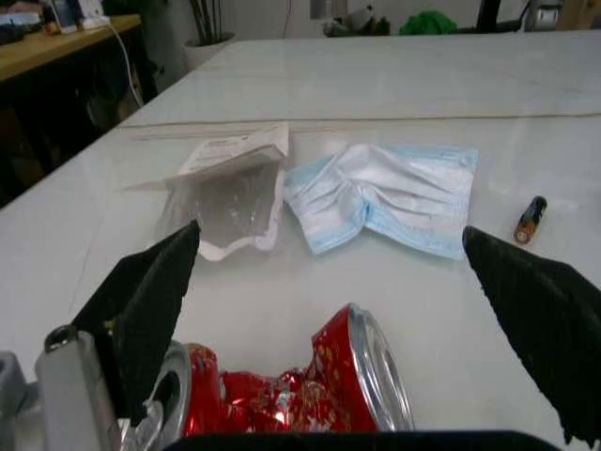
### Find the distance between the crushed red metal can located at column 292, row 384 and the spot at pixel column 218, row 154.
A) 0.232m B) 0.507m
A) 0.232m

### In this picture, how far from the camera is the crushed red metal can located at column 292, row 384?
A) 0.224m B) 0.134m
B) 0.134m

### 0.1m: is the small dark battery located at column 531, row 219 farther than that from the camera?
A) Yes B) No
A) Yes

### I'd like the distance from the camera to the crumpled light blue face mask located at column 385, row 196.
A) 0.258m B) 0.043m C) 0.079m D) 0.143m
A) 0.258m

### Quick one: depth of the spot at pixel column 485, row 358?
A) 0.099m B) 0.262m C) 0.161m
C) 0.161m

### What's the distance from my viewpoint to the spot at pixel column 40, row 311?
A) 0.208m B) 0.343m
A) 0.208m

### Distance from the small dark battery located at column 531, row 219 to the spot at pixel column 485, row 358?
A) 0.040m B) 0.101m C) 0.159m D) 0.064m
B) 0.101m

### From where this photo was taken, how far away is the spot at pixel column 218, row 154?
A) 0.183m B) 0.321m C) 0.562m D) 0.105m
B) 0.321m

